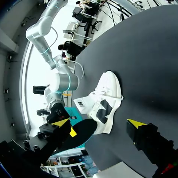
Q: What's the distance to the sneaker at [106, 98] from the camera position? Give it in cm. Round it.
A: 28 cm
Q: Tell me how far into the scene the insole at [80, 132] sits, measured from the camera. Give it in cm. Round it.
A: 26 cm
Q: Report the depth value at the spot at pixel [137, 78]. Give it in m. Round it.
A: 0.22 m
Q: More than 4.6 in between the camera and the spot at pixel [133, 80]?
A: yes
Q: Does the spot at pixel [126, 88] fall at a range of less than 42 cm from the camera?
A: yes
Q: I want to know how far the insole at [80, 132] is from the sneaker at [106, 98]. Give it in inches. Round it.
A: 6 in
